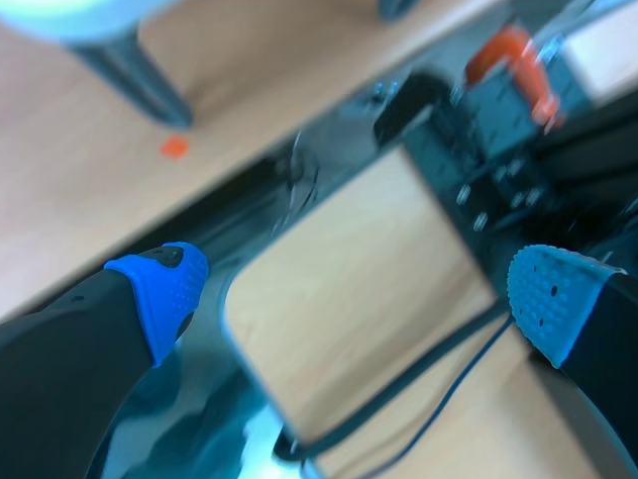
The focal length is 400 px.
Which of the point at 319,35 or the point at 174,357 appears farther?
the point at 174,357

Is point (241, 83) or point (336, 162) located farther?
point (336, 162)

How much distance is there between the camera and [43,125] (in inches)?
15.55

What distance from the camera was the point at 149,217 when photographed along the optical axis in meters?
0.401

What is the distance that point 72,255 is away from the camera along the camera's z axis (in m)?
0.397

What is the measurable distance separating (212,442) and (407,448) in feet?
1.405

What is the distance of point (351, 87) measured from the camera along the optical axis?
40.5 cm

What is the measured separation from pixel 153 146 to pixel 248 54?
0.435 feet

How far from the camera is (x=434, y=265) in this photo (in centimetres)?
39.3

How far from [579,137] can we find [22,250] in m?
0.497

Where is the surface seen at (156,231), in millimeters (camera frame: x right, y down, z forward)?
(-215, -10, 528)

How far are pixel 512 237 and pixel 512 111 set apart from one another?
0.406 ft

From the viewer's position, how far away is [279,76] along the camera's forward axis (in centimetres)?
40.2

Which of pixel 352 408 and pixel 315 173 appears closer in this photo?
pixel 352 408

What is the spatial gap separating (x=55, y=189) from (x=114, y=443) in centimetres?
96.7

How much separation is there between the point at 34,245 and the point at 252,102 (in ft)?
0.856

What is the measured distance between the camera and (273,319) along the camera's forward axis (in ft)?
1.264

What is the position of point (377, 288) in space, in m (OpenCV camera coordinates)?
(0.057, 0.048, 0.390)

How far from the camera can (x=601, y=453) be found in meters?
0.347

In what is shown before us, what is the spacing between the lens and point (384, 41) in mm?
408

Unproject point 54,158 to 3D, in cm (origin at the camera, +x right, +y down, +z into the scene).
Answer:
(-26.4, -8.1, 39.5)
